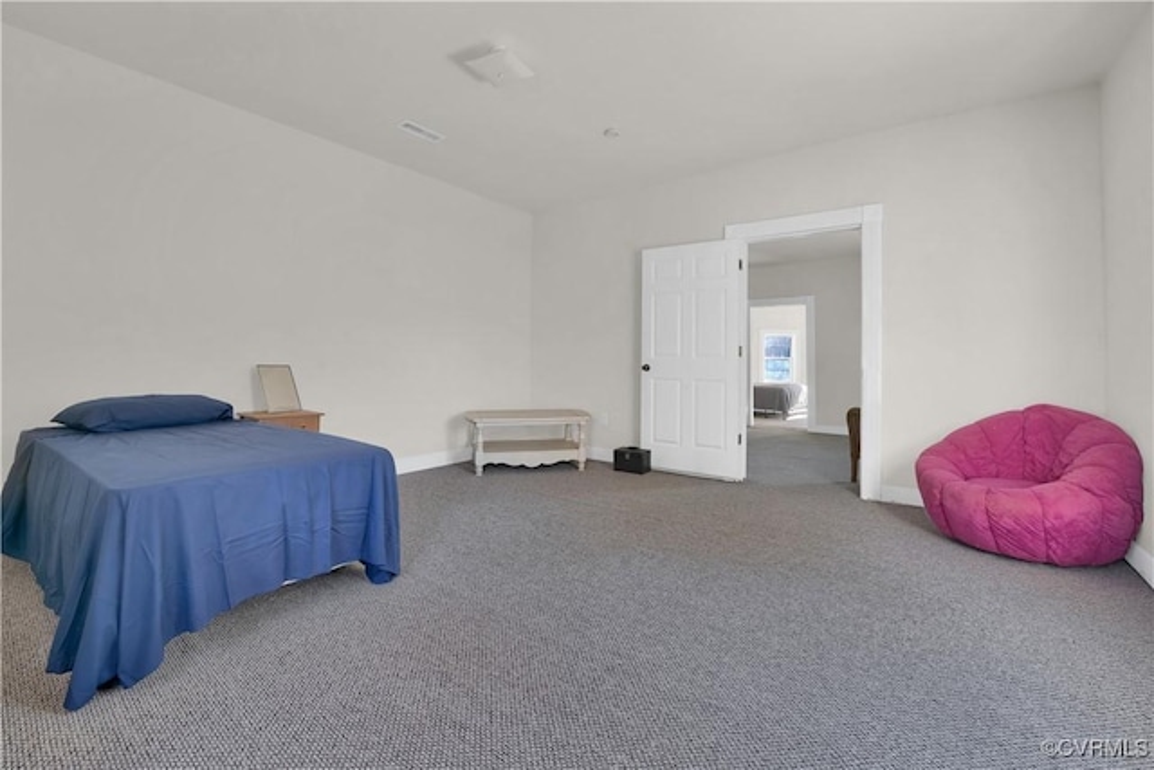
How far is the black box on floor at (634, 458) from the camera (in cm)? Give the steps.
Opposite edges: (613, 460), (651, 460)
True size ≈ 33.9 cm
Apparent size = 651 − 613 = 38 px
Focal length ≈ 560 px
Distance = focal length × true size ÷ apparent size = 560 × 33.9 ÷ 38 = 499.6 cm
